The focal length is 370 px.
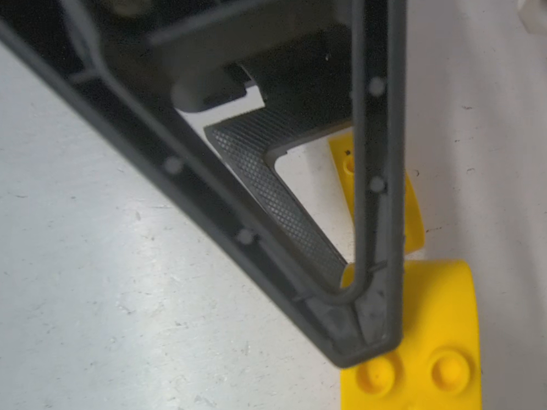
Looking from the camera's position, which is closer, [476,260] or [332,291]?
[332,291]

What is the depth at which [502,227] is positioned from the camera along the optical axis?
0.173m

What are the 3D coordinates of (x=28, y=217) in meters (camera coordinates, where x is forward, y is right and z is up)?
(0.213, -0.109, -0.008)

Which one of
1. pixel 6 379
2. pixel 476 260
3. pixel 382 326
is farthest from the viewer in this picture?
pixel 6 379

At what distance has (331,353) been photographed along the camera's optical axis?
0.074m

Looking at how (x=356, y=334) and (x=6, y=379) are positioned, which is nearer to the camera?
(x=356, y=334)

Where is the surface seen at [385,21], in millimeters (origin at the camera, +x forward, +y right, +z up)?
(64, 19, 29)

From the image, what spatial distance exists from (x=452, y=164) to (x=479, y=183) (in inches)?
0.70

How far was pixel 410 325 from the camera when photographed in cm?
7.6

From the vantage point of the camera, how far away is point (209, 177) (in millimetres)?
73

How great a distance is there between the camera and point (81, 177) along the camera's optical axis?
21.5 centimetres

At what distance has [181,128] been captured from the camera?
0.074 metres

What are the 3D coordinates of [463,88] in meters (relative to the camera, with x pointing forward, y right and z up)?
(0.199, 0.108, 0.063)

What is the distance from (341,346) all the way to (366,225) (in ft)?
0.081

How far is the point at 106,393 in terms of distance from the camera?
0.184 m

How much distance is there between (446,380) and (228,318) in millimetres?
127

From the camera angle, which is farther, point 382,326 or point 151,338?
point 151,338

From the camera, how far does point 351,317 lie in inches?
2.94

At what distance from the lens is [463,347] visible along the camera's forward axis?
0.073 meters

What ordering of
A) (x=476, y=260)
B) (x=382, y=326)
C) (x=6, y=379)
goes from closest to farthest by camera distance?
(x=382, y=326)
(x=476, y=260)
(x=6, y=379)

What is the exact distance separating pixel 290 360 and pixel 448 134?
0.139 m

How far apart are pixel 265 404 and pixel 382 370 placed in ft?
0.364

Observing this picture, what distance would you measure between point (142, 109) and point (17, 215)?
174 mm
